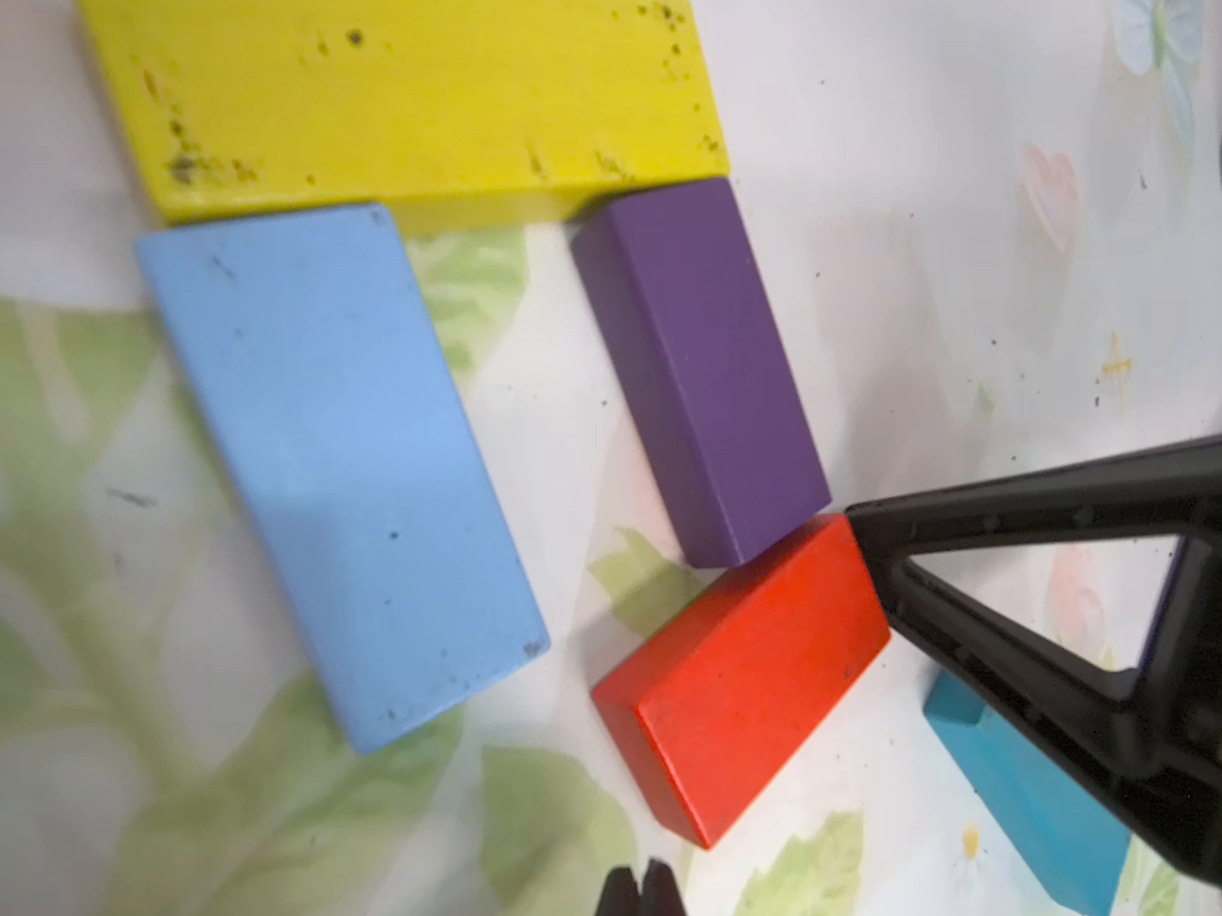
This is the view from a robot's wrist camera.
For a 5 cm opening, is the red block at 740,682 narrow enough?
yep
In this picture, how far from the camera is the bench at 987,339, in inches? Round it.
~7 in
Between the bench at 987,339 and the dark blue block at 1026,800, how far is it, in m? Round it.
~0.12 m
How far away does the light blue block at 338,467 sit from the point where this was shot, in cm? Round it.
~8 cm
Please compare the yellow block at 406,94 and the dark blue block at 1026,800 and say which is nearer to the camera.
the yellow block
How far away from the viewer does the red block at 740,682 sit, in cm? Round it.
~11 cm
